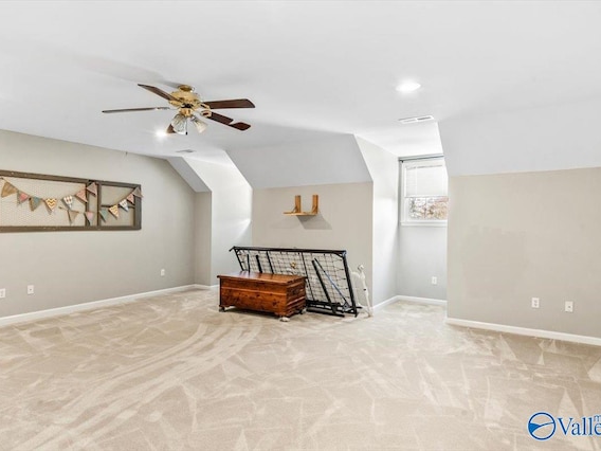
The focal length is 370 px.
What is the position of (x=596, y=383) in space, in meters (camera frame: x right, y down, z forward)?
(2.55, 1.36, 3.23)

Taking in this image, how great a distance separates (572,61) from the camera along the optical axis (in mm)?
2809

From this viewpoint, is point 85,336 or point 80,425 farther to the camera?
point 85,336

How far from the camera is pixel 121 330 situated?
4694 mm

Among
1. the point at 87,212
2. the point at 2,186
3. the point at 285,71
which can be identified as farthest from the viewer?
the point at 87,212

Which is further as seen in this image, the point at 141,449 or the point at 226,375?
the point at 226,375

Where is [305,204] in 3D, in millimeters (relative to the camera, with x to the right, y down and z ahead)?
(81, -355, 6415)

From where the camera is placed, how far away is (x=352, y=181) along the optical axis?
19.4 ft

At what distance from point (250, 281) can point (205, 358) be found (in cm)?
187

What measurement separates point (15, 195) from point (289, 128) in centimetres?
387

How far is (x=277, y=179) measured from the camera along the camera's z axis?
6.52 m

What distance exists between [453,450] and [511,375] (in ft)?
4.88

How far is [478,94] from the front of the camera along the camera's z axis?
11.6ft

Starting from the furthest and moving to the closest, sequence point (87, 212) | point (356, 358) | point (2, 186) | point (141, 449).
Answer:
point (87, 212)
point (2, 186)
point (356, 358)
point (141, 449)

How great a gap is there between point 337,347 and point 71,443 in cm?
257

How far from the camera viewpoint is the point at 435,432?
2.47 meters

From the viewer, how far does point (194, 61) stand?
287 centimetres

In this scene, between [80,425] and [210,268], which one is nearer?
[80,425]

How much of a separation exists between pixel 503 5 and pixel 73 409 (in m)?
3.84

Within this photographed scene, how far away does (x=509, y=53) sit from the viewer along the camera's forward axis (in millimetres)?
2684

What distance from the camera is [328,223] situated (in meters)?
6.18

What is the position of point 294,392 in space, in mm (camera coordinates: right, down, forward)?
(-48, 1349, 3019)

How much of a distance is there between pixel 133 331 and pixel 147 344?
0.60 meters
